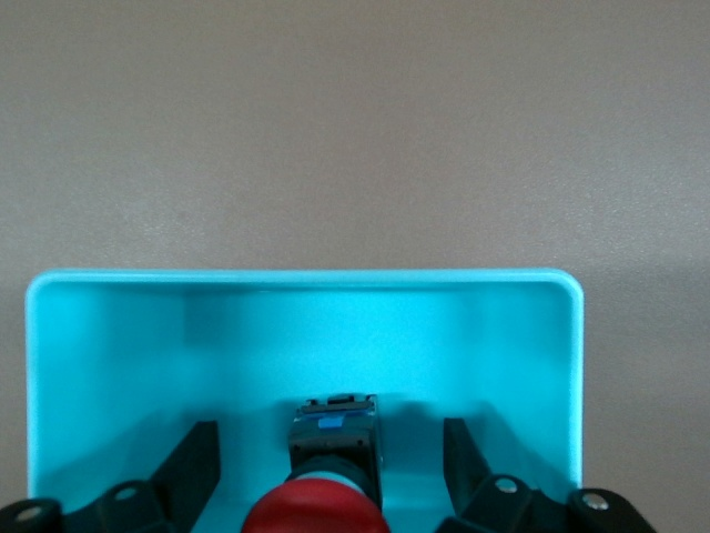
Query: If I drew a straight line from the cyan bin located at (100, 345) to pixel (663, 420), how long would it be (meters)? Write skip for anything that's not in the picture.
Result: 0.215
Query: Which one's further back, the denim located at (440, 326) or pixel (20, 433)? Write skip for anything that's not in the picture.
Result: skip
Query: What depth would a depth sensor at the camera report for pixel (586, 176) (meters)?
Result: 0.174
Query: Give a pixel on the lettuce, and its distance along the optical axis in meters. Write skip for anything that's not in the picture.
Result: skip
